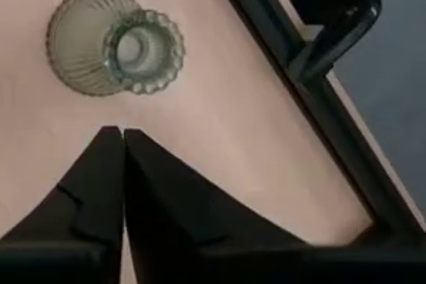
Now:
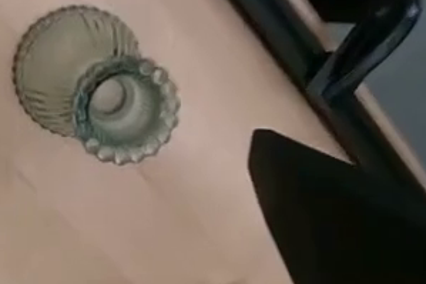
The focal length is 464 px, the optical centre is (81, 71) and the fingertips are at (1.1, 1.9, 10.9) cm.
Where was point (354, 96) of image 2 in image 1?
[326, 80]
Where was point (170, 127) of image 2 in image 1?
[177, 68]
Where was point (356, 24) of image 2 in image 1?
[329, 21]
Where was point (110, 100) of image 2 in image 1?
[130, 53]
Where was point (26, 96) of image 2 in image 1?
[56, 58]
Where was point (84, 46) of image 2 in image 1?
[106, 16]
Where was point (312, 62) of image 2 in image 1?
[292, 48]
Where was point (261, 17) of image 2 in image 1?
[252, 8]
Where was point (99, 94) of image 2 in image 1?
[121, 49]
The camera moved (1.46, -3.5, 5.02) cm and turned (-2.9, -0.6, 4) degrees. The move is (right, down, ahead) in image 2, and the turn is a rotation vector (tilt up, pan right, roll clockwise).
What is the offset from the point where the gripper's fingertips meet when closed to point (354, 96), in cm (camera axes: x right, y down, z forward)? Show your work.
Same point in image 1: (326, 80)
Lens distortion: small
Without the rotation = (326, 80) rotated by (2.9, 0.6, -4) degrees = (332, 39)
Parallax in y = 39 - 96 = -57 px
Pixels from centre = 39 - 71 = -32 px
Depth = (focal length * move down - pixels from centre * move ahead) / parallax = (464 * (-3.5) - (-32) * 5.02) / (-57) = (-1624 - (-160.64)) / (-57) = -1463.36 / (-57) = 25.7 cm
Right of the camera = (x - centre x) * depth / focal length = (354 - 81) * 25.7 / 464 = 15.1 cm
Down from the camera = (y - centre y) * depth / focal length = (96 - 71) * 25.7 / 464 = 1.4 cm
Offset = (right, down, depth) - fingertips = (15.1, 1.4, 25.7) - (1.1, 1.9, 10.9) = (14.0, -0.5, 14.8) cm
Would the fingertips close on that exact spot? no
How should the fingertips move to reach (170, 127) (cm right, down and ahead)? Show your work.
Same point in image 1: (177, 68)
Lens distortion: small
Without the rotation = (177, 68) rotated by (2.9, 0.6, -4) degrees = (181, 38)
Parallax in y = 38 - 127 = -89 px
Pixels from centre = 38 - 71 = -33 px
Depth = (focal length * move down - pixels from centre * move ahead) / parallax = (464 * (-3.5) - (-33) * 5.02) / (-89) = (-1624 - (-165.66)) / (-89) = -1458.34 / (-89) = 16.4 cm
Right of the camera = (x - centre x) * depth / focal length = (170 - 81) * 16.4 / 464 = 3.1 cm
Down from the camera = (y - centre y) * depth / focal length = (127 - 71) * 16.4 / 464 = 2.0 cm
Offset = (right, down, depth) - fingertips = (3.1, 2.0, 16.4) - (1.1, 1.9, 10.9) = (2.0, 0.1, 5.5) cm
Would the fingertips close on that exact spot? no
